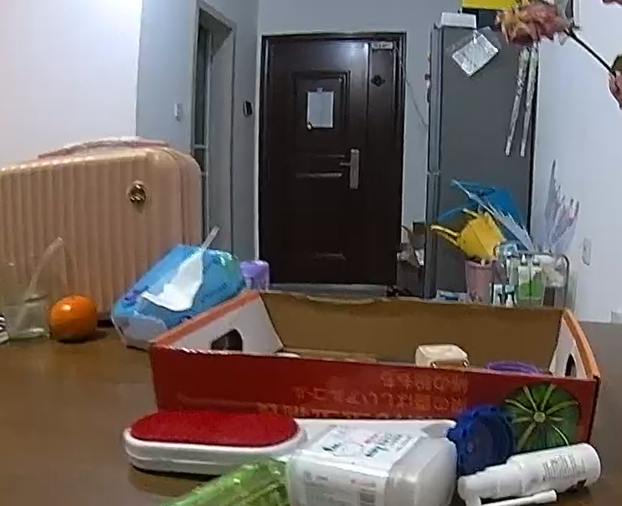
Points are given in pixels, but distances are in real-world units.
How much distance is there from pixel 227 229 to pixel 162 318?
4003 millimetres

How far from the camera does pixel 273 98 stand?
5149mm

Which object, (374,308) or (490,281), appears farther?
(490,281)

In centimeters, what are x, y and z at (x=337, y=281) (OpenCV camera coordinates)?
(22.4, 23.5, 522.8)

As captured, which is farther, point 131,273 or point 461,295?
point 461,295

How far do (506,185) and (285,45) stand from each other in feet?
8.63

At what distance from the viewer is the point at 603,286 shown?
1.80 m

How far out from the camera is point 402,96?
4.97 metres

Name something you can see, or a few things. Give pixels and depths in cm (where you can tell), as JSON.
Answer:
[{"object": "red-and-white lint brush", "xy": [213, 441], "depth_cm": 39.2}, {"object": "white labelled bottle", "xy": [372, 480], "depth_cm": 31.3}, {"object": "green bottle", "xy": [226, 503]}, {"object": "red cardboard box", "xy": [360, 386], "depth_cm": 42.1}, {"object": "white spray tube", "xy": [532, 478], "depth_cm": 34.0}, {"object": "blue cap", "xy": [481, 436], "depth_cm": 36.4}]

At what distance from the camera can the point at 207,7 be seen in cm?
387.5

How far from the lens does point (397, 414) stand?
41.3 cm

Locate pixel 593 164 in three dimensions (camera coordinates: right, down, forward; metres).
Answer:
(0.969, -0.344, 2.024)

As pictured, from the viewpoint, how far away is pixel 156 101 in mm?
3271

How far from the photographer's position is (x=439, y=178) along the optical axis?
3.28 metres

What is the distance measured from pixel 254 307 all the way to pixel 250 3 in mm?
4734

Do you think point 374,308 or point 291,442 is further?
point 374,308

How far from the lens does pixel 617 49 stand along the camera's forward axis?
1.69m

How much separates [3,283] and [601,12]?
76.48 inches
